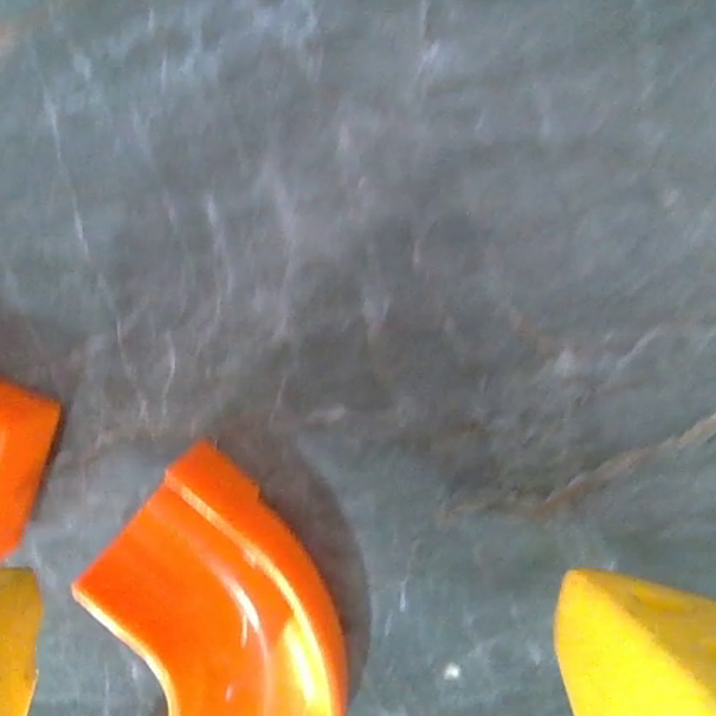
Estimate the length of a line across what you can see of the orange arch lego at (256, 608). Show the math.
Actual size ≈ 3.5 cm
Edges: (143, 657), (323, 580)
Size in pixels = √((323 − 143)² + (657 − 580)²) = 196 px
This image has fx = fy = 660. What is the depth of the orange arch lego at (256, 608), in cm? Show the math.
Distance = focal length × actual size / size in pixels = 660 × 3.5 / 196 = 11.8 cm
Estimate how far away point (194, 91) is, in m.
0.121
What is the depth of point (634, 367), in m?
0.115
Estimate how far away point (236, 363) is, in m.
0.127
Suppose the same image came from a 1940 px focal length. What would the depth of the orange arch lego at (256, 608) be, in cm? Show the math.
Distance = focal length × actual size / size in pixels = 1940 × 3.5 / 196 = 34.6 cm
